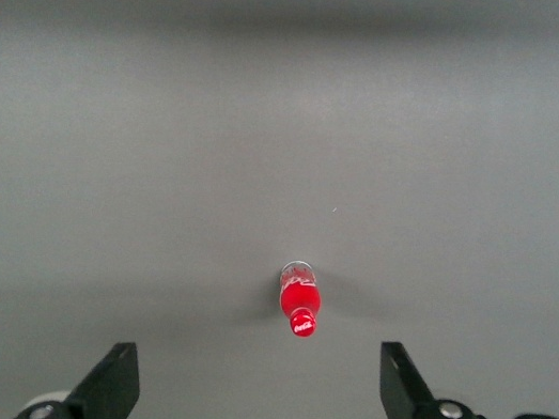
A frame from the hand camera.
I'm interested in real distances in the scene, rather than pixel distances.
* **distance the spot at (350, 365) to the spot at (525, 306):** 11.1 inches
* **viewer distance to the spot at (22, 145):** 24.2 inches
* **dist the spot at (22, 145) to the spot at (171, 16):** 11.1 inches
* **the spot at (55, 309) distance from the spot at (186, 415):** 10.4 inches
